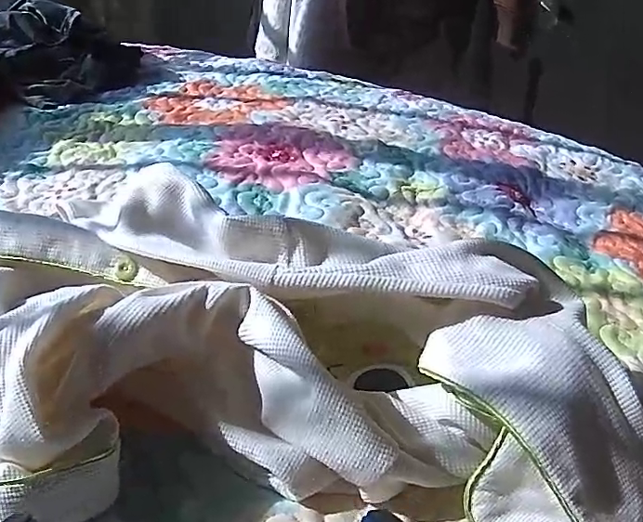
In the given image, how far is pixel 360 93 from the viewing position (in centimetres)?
93.8

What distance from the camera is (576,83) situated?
3.935ft

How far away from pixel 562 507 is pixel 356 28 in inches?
41.20

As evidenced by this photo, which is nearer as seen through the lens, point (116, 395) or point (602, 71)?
point (116, 395)

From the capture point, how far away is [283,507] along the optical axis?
352 mm

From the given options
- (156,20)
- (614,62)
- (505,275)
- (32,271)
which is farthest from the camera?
(156,20)

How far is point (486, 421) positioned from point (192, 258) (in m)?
0.196

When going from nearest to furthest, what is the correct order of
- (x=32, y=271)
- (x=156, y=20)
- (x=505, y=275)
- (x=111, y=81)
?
(x=505, y=275) → (x=32, y=271) → (x=111, y=81) → (x=156, y=20)

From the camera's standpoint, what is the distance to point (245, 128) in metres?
0.778

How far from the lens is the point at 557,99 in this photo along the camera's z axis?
4.022ft

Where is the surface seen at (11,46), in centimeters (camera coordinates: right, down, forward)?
(-42.1, -31.8, 87.5)

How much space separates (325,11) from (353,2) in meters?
0.058

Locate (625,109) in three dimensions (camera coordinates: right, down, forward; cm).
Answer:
(57.8, -29.8, 119.3)

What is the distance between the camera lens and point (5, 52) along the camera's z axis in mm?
839

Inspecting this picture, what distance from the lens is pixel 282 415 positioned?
14.25 inches

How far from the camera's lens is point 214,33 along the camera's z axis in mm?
1582

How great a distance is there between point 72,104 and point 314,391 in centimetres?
64.8

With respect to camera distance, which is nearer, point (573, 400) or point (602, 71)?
point (573, 400)

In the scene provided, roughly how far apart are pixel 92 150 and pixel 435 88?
2.356ft

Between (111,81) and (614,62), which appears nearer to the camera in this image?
(111,81)

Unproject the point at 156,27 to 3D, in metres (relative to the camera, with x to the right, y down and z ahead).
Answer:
(-0.382, -0.584, 1.598)

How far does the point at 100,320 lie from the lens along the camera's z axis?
354mm

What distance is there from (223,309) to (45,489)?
138mm
